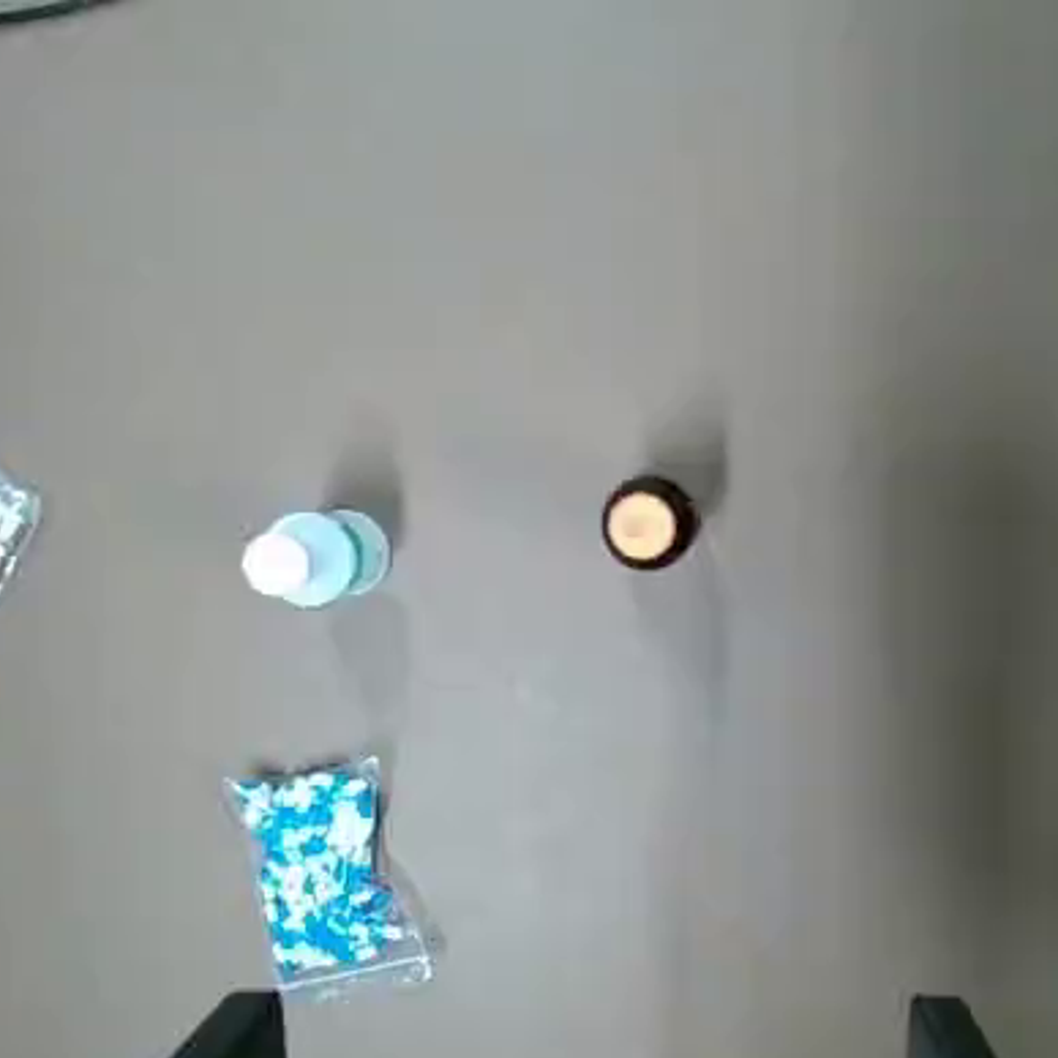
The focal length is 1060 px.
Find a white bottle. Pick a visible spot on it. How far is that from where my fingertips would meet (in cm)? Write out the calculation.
Where the fingertips would meet: pixel (603, 1012), depth ≈ 15.6 cm
White bottle: pixel (312, 560), depth ≈ 49.9 cm
Forward = object depth - fingertip depth = 49.9 - 15.6 = 34.3 cm
Right of the fingertips ≈ -15.5 cm
Down from the fingertips ≈ -10.2 cm
Total distance = √(forward² + right² + down²) = √(34.3² + (-15.5)² + (-10.2)²) = 39.0 cm
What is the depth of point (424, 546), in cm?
58.2
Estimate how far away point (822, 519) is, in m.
0.565
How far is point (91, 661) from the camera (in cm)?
60.5
